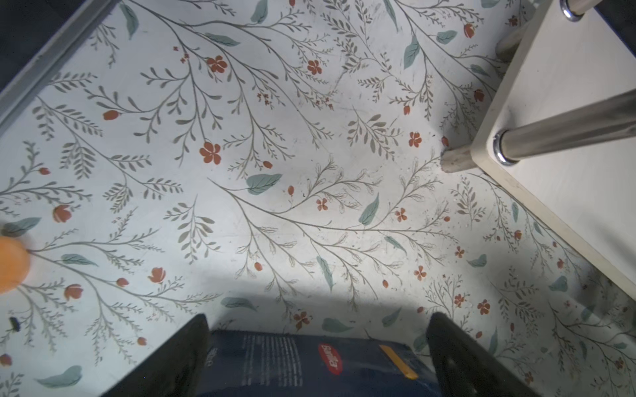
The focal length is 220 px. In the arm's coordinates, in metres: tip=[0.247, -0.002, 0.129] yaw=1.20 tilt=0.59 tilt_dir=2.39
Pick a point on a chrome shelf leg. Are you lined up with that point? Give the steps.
Chrome shelf leg: pixel (567, 130)
Spot straight below the gripper: (288, 266)
Error right in the image: about 0.170 m
Error up in the image: about 0.094 m
Image right, in the arm's axes = (cos(yaw), sin(yaw)) = (cos(1.20), sin(1.20)) = (0.362, 0.932)
Image up, in the arm's axes = (-sin(yaw), cos(yaw)) = (-0.932, 0.362)
Move = error right * image right + error up * image up = 0.170 * (0.362, 0.932) + 0.094 * (-0.932, 0.362) = (-0.026, 0.192) m
New position = tip + move = (0.247, -0.002) + (-0.026, 0.192) = (0.221, 0.190) m
Distance to move = sqrt((-0.026)^2 + 0.192^2) = 0.194 m
Lined up (within 0.02 m)? 0.194 >= 0.02, so no
